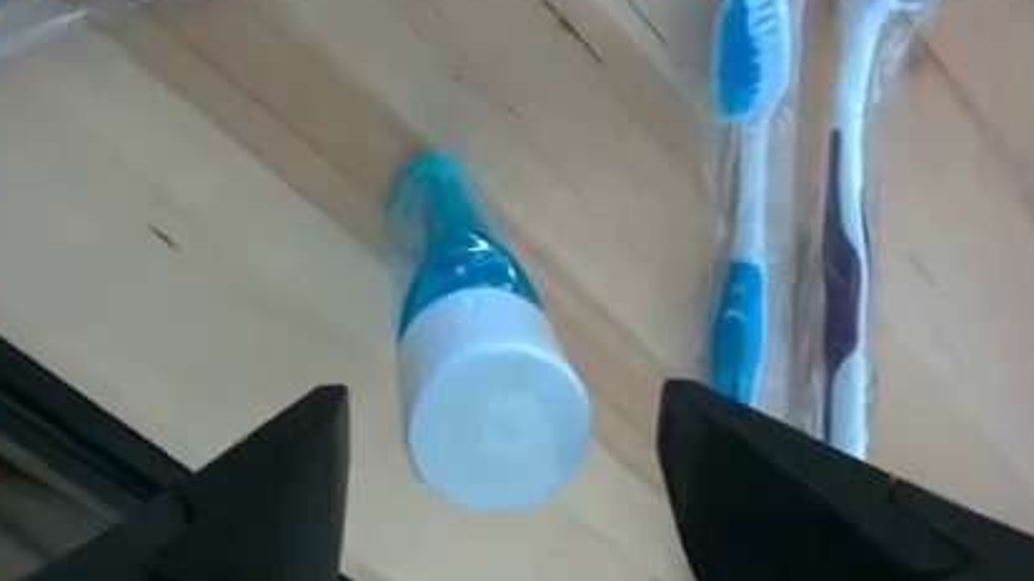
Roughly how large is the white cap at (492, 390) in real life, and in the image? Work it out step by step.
True size ≈ 2.8 cm
Opposite edges: (479, 290), (509, 506)
Size in the image = sqrt((509 - 479)^2 + (506 - 290)^2) = 218 px
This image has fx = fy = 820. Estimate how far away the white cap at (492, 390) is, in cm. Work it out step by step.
Depth = focal length * true size / size in the image = 820 * 2.8 / 218 = 10.5 cm
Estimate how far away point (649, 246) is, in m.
0.20
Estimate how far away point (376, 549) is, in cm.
22.1
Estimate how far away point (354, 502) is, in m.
0.21
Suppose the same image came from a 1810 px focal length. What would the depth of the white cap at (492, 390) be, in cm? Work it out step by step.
Depth = focal length * true size / size in the image = 1810 * 2.8 / 218 = 23.2 cm
